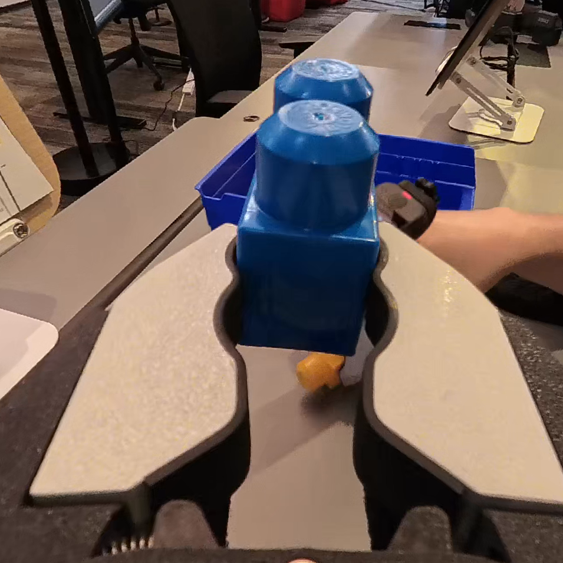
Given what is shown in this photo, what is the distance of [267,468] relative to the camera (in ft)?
1.243

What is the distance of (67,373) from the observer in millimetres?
82

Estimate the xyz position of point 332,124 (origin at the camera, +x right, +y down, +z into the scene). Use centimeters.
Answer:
(1.1, -3.4, 9.9)

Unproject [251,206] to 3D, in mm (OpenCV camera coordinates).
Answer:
(-7, -18, 111)

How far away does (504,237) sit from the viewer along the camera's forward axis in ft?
1.288

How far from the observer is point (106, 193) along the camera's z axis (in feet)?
2.311

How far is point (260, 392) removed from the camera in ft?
1.416

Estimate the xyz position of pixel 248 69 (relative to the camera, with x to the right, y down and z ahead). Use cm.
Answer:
(-10.7, -72.8, 159.2)

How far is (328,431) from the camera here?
0.401 m

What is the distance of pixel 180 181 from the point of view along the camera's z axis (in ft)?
2.394

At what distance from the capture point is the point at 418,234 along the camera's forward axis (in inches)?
11.91

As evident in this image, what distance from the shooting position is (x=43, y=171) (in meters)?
0.423

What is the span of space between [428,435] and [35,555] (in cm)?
5.3
